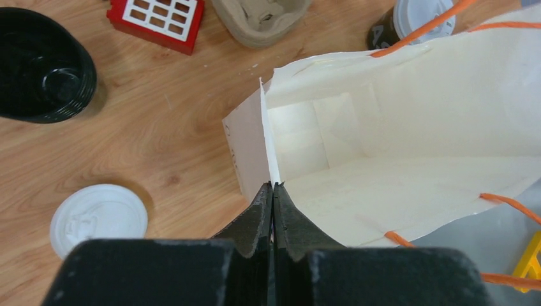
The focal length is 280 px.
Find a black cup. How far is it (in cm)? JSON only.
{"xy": [48, 69], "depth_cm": 29.1}
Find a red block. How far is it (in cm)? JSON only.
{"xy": [162, 21], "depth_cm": 33.2}
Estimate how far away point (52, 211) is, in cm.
33.0
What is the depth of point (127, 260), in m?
0.032
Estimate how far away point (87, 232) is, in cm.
30.4
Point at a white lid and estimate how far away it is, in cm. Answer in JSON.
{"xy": [102, 213], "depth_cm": 31.6}
